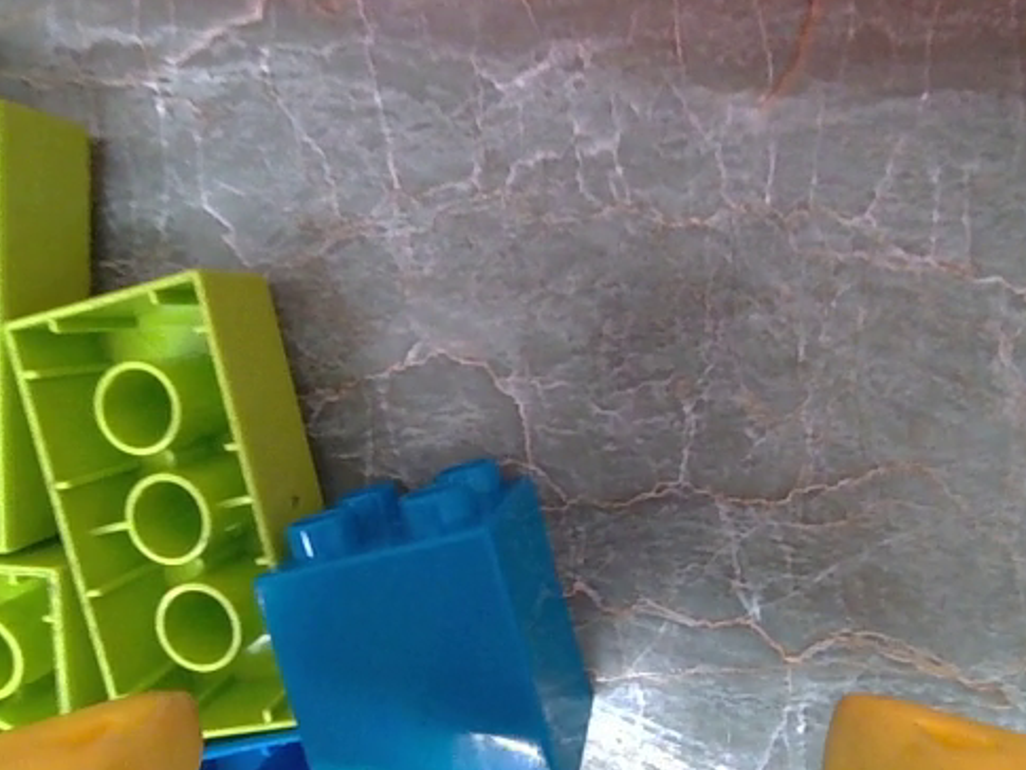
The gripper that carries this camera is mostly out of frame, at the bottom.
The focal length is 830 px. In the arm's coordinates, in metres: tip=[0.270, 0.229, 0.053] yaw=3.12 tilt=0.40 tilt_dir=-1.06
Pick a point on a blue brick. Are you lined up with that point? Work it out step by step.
Blue brick: pixel (430, 663)
Where the gripper would land: (527, 706)
Error right in the image ~ -0.011 m
Error up in the image ~ 0.006 m
Image right, in the arm's axes = (cos(yaw), sin(yaw)) = (cos(3.12), sin(3.12)) = (-1.000, 0.022)
Image up, in the arm's axes = (-sin(yaw), cos(yaw)) = (-0.022, -1.000)
Move = error right * image right + error up * image up = -0.011 * (-1.000, 0.022) + 0.006 * (-0.022, -1.000) = (0.011, -0.006) m
Goal = tip + move = (0.270, 0.229) + (0.011, -0.006) = (0.281, 0.223) m
Length of the move = sqrt(0.011**2 + (-0.006)**2) = 0.013 m
Lined up (within 0.02 m)? 0.013 < 0.02, so yes
